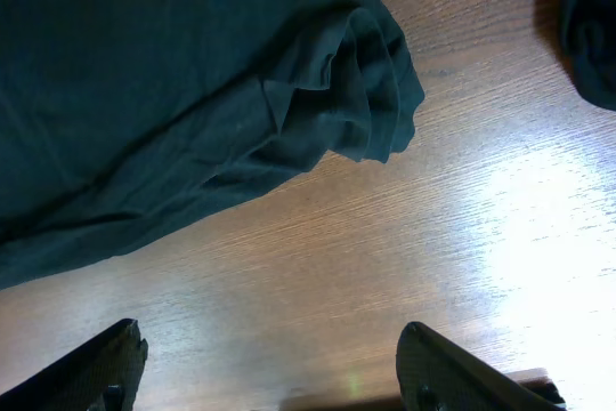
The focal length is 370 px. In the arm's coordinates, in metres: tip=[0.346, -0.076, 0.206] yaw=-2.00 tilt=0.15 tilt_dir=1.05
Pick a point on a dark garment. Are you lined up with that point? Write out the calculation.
Dark garment: at (598, 24)
Going straight down, the gripper lands at: (309, 148)
Offset right in the picture: about 0.163 m
Offset up in the picture: about 0.080 m
Picture right, in the arm's axes = (cos(yaw), sin(yaw)) = (cos(-2.00), sin(-2.00)) = (-0.416, -0.909)
Picture up, in the arm's axes = (-sin(yaw), cos(yaw)) = (0.909, -0.416)
Move = offset right * picture right + offset up * picture up = 0.163 * (-0.416, -0.909) + 0.080 * (0.909, -0.416) = (0.005, -0.181) m
Target = tip + move = (0.346, -0.076) + (0.005, -0.181) = (0.351, -0.257) m
Length of the move = sqrt(0.005^2 + (-0.181)^2) = 0.181 m
Lined up (within 0.02 m)? 0.181 >= 0.02, so no
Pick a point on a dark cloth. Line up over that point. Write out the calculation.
Dark cloth: at (114, 115)
Going straight down, the gripper lands at: (309, 148)
Offset right in the picture: about -0.161 m
Offset up in the picture: about 0.014 m
Picture right, in the arm's axes = (cos(yaw), sin(yaw)) = (cos(-2.00), sin(-2.00)) = (-0.416, -0.909)
Picture up, in the arm's axes = (-sin(yaw), cos(yaw)) = (0.909, -0.416)
Move = offset right * picture right + offset up * picture up = -0.161 * (-0.416, -0.909) + 0.014 * (0.909, -0.416) = (0.080, 0.141) m
Target = tip + move = (0.346, -0.076) + (0.080, 0.141) = (0.426, 0.065) m
Length of the move = sqrt(0.080^2 + 0.141^2) = 0.162 m
Lined up to begin with (within 0.02 m)? 0.162 >= 0.02, so no
